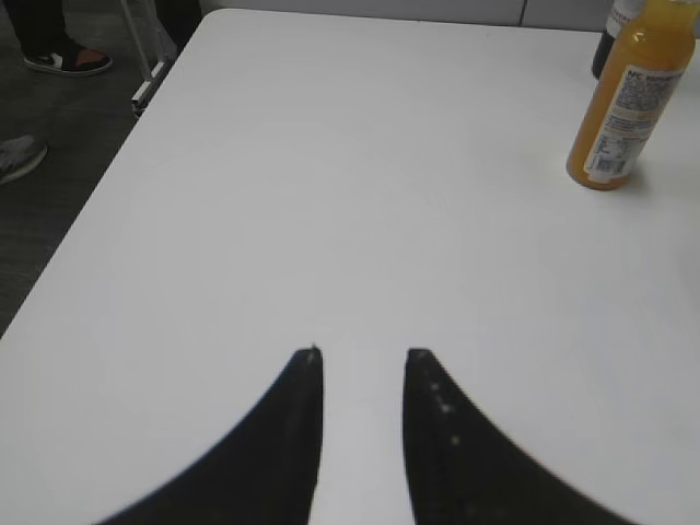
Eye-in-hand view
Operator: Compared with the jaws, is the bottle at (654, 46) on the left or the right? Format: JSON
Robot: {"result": "right"}
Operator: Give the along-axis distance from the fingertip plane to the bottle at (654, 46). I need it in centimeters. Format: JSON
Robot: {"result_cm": 30.8}
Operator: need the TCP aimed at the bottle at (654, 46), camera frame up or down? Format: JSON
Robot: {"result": "up"}
